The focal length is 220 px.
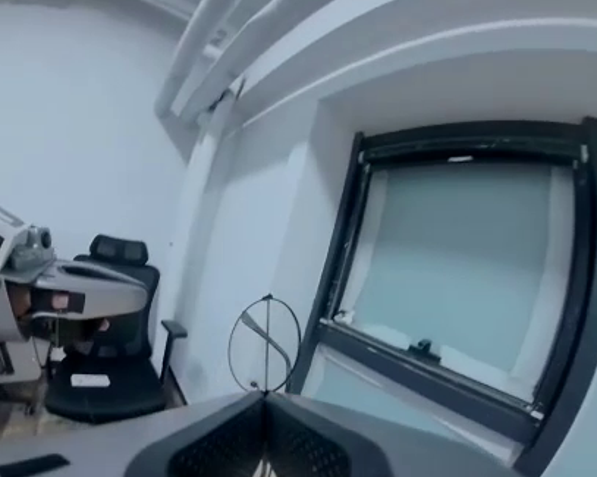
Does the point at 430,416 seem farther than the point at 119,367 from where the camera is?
No

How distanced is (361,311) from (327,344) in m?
0.195

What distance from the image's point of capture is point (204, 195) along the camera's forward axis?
1.283m

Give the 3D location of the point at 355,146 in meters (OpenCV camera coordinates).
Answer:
(0.262, -0.428, 1.014)

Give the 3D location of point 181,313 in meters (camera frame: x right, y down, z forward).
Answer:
(-0.726, 0.442, 1.196)

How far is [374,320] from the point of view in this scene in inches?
32.27

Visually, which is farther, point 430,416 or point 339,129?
point 339,129

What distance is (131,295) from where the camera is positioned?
0.165 meters

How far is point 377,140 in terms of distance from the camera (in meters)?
0.982

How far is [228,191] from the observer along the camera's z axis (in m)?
1.292

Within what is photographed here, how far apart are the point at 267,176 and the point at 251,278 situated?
1.524 feet

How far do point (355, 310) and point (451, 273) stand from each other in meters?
0.398

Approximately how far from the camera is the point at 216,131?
1.197 meters

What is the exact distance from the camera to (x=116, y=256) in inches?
41.02

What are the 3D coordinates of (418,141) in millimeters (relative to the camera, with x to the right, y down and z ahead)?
(468, -392, 824)

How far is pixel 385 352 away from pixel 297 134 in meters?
0.906

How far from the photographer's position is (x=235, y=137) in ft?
4.603

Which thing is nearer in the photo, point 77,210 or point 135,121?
point 77,210

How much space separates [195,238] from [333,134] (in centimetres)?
93.2

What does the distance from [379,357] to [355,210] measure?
59.6 cm

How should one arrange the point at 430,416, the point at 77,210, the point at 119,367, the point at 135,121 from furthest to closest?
the point at 135,121 > the point at 77,210 > the point at 119,367 > the point at 430,416

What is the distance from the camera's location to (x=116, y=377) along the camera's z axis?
63.2 cm

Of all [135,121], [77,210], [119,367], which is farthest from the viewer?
[135,121]
